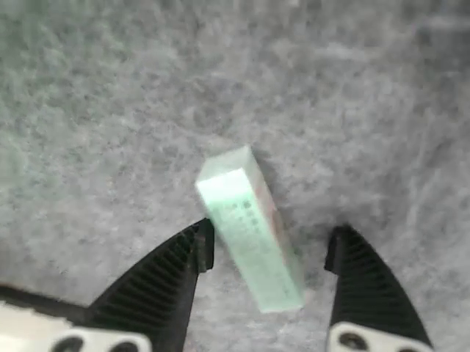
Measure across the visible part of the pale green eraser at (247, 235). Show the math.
Real size: about 2.2 cm
Edge pixels: (225, 246), (281, 221)
Apparent size = sqrt((281 - 225)^2 + (246 - 221)^2) = 61 px
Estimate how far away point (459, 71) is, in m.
0.092
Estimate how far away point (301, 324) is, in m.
0.149
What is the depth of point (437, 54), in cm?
9.0
